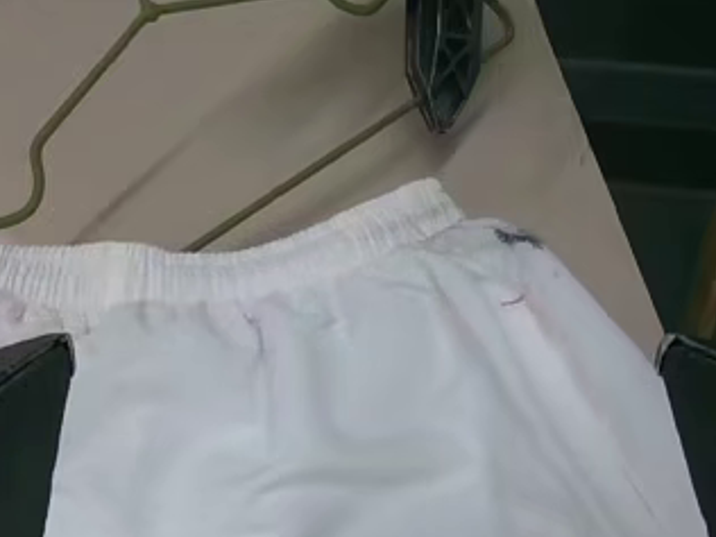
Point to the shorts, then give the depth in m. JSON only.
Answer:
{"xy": [307, 454], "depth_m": 0.285}

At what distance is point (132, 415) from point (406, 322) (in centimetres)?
10.0

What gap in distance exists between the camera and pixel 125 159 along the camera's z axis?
43.0 cm

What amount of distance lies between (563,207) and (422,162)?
0.07 metres

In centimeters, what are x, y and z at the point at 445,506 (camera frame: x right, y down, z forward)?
(2.6, 7.2, 27.2)

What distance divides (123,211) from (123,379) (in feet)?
0.41

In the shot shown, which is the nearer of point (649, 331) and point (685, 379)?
point (685, 379)

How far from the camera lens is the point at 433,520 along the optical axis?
0.27m

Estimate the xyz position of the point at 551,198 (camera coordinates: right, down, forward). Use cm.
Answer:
(8.1, -2.9, 39.1)

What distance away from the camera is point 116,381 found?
0.30 m

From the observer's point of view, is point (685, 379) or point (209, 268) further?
point (209, 268)

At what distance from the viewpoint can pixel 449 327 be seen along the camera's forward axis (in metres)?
0.32

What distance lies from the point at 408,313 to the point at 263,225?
96 mm

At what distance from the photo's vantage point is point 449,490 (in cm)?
27.6

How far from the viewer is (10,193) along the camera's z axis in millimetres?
416

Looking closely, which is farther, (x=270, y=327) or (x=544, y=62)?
(x=544, y=62)

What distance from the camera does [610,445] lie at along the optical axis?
27.2cm

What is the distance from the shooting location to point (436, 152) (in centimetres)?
41.9
